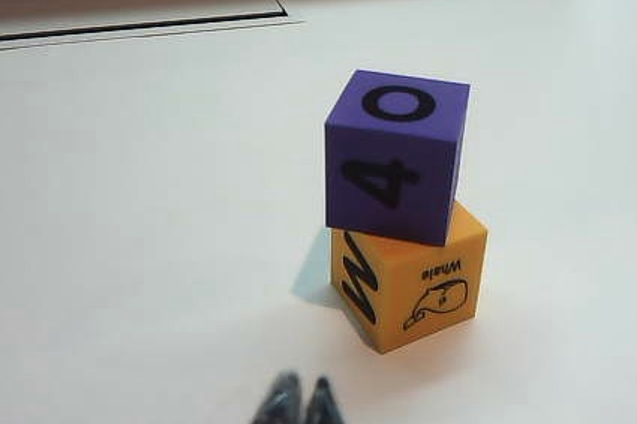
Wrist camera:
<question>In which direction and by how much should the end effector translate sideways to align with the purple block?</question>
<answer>right: 1.6 cm</answer>
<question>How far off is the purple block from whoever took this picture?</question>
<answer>25.8 cm</answer>
